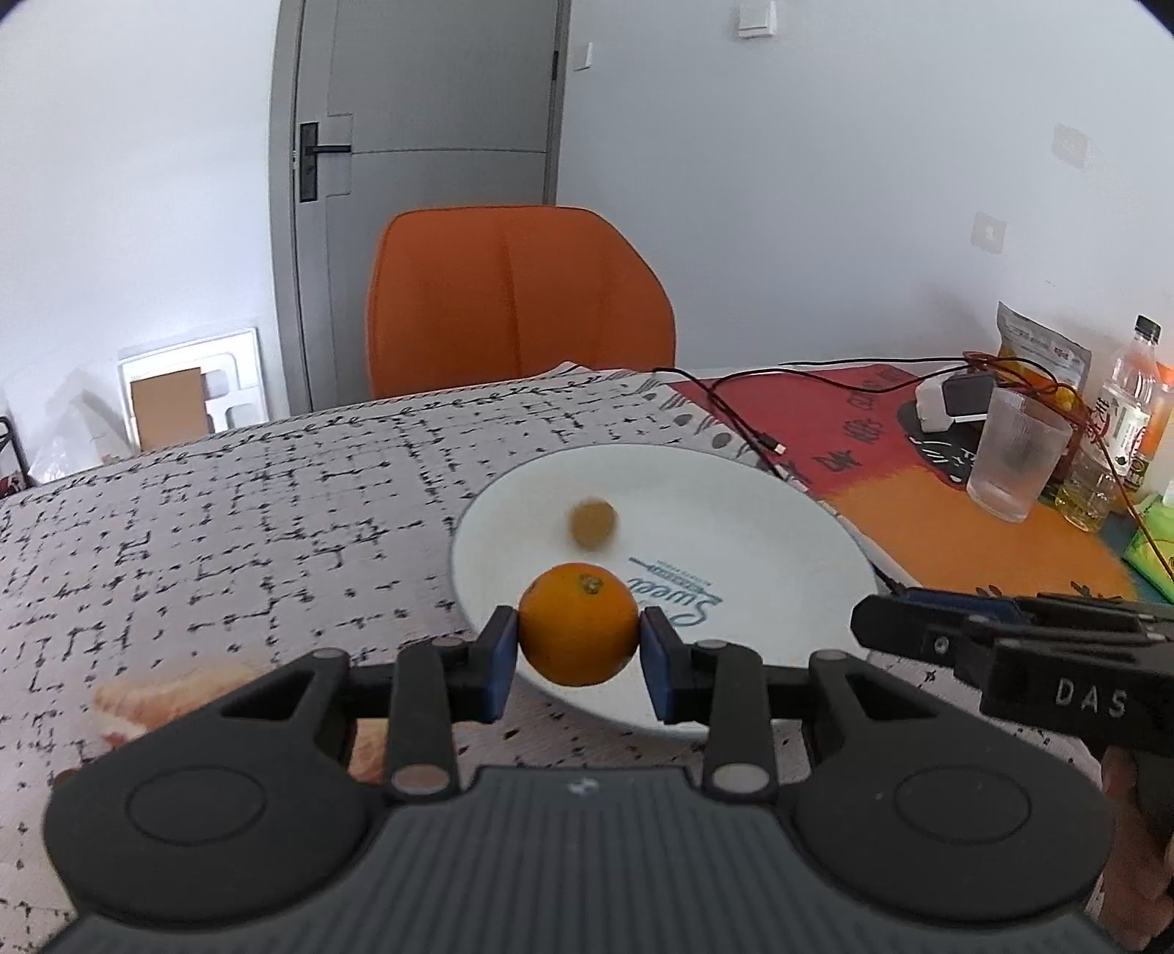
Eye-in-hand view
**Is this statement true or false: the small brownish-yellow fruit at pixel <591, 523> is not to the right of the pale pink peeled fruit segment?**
false

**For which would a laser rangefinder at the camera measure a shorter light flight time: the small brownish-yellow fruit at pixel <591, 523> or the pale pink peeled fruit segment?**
the pale pink peeled fruit segment

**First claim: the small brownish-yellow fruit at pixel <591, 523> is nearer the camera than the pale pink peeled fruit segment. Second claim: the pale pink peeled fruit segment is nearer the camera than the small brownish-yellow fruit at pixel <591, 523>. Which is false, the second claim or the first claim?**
the first claim

